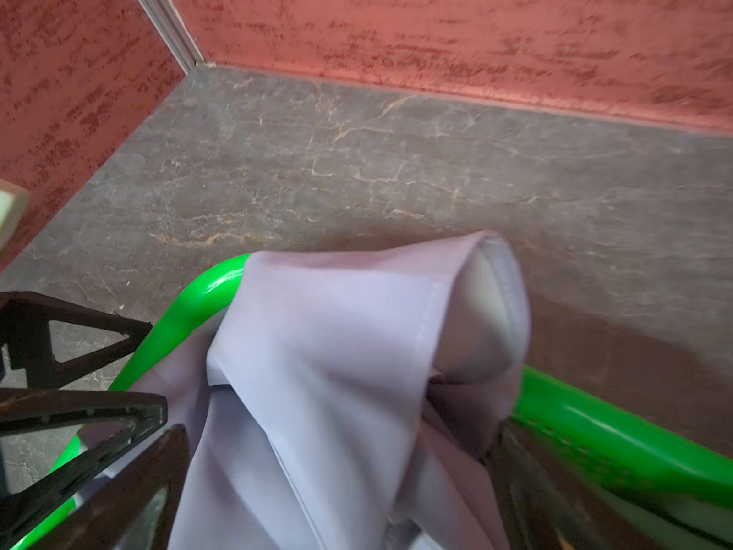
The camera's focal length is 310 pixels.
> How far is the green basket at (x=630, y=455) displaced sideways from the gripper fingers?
Right by 12.5 centimetres
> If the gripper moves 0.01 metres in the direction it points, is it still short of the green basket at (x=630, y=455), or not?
Yes
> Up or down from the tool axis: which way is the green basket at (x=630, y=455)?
Down
